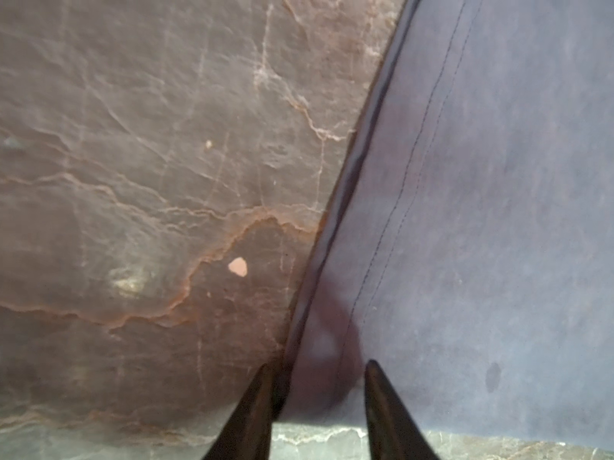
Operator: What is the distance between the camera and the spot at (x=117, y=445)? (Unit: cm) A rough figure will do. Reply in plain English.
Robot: From where the picture was taken, the spot at (x=117, y=445) is about 9 centimeters away.
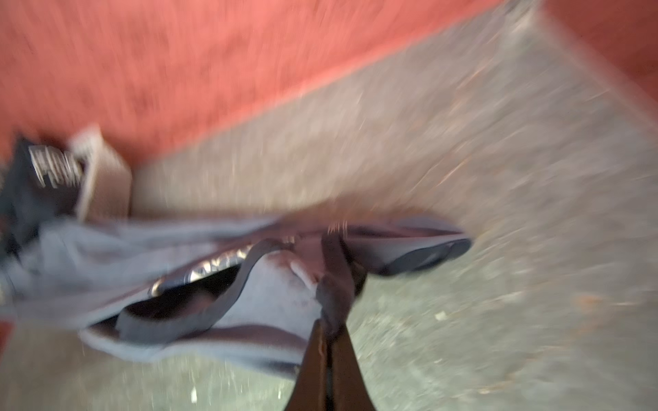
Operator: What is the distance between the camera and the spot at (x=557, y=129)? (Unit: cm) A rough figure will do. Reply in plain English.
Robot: From where the picture was taken, the spot at (x=557, y=129) is about 29 centimeters away.
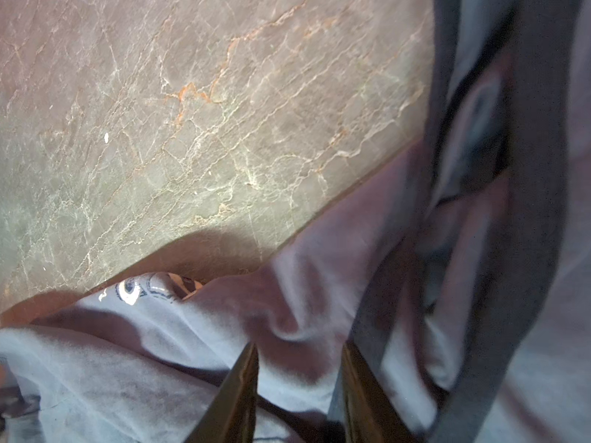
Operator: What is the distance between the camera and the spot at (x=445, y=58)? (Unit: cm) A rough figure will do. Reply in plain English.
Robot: From where the picture was taken, the spot at (x=445, y=58) is about 11 centimeters away.
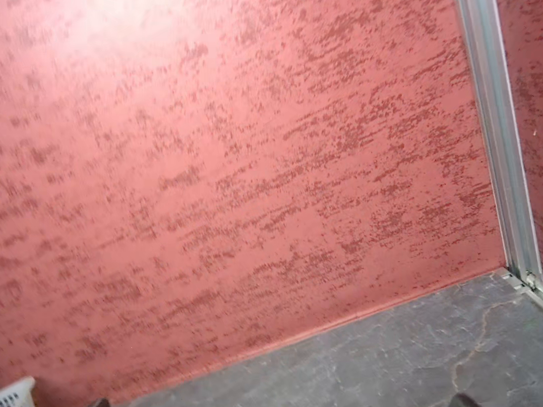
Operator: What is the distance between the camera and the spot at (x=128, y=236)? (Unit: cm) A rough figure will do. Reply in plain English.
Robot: From where the picture was taken, the spot at (x=128, y=236) is about 57 centimeters away.
